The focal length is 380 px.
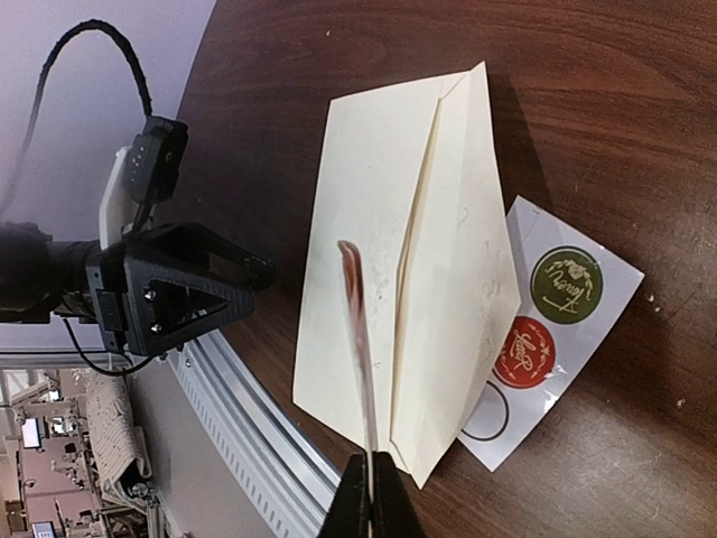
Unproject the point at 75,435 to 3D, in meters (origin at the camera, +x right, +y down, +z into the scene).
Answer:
(-3.081, 1.801, 2.968)

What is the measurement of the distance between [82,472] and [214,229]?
145.99 inches

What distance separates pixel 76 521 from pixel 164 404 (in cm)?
323.0

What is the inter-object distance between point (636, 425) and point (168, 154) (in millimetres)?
288

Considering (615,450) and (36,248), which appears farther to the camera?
(36,248)

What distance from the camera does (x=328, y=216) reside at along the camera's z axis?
24.5 cm

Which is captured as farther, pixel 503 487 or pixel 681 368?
pixel 503 487

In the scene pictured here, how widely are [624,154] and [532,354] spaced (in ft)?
0.309

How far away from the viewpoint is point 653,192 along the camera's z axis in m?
0.118

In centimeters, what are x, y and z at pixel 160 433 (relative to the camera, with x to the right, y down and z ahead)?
(-33.6, 27.5, 52.6)

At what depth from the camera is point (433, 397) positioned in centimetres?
18.3

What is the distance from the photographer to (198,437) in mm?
399

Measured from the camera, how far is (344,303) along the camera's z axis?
23.1 cm

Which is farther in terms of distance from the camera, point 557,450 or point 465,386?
point 465,386

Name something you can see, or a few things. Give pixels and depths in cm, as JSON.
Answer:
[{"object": "sticker card", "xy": [555, 336], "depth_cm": 14.5}]

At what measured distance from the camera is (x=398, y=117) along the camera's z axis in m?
0.208

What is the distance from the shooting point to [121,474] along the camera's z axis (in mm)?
547

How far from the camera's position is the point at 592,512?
12.3 cm
